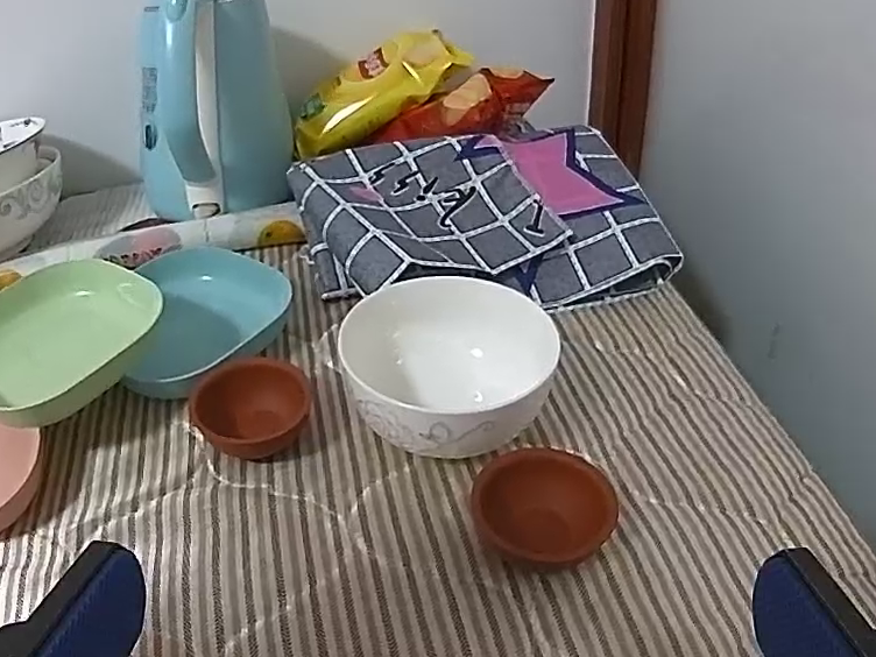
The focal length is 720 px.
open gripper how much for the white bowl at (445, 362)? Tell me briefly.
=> 11.9 centimetres or so.
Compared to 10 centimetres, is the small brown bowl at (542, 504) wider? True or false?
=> False.
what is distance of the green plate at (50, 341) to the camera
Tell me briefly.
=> Its depth is about 42.6 centimetres.
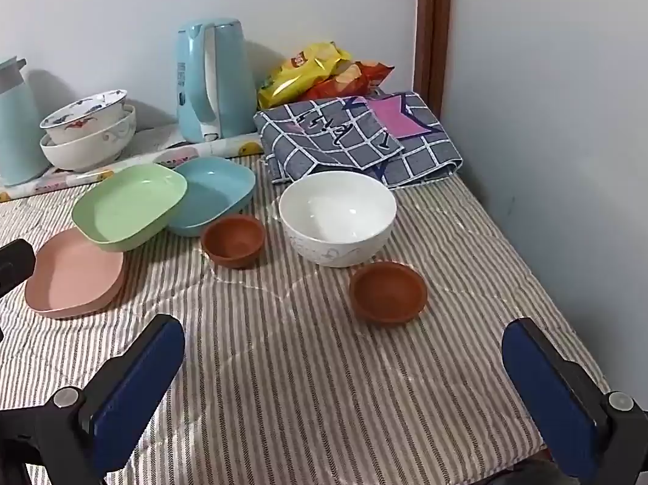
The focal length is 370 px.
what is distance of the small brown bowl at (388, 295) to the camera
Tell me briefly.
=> Its depth is about 35.4 centimetres.
